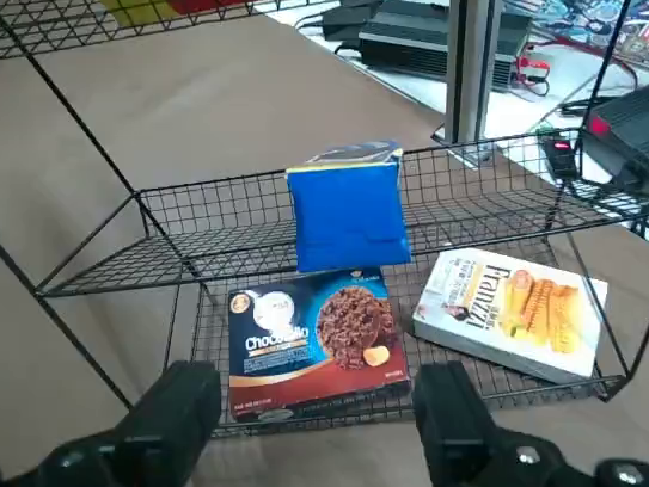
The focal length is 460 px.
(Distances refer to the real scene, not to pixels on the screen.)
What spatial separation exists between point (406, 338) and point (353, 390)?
10.1cm

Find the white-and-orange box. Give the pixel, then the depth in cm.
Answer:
(513,309), 41.8 cm

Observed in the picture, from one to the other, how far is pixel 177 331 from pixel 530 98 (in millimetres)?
568

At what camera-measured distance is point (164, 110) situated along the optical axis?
0.774 meters

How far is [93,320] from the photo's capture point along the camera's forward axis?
0.555 metres

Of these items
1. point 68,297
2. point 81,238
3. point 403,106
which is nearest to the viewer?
point 68,297

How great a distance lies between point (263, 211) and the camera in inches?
23.64

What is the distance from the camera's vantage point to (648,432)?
386 millimetres

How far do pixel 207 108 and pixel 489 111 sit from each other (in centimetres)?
44.3

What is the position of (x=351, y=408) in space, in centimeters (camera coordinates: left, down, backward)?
(-2.6, 15.3, -42.9)

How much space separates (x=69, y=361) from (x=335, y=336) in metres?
0.315

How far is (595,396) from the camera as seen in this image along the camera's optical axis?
1.342ft

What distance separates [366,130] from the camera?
0.662m

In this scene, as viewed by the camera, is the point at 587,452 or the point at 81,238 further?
the point at 81,238

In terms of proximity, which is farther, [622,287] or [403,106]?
[403,106]

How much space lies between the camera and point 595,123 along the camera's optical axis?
0.546 m

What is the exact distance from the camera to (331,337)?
424mm

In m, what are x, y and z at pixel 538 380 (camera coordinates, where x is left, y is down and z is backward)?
(-0.199, 0.128, -0.422)
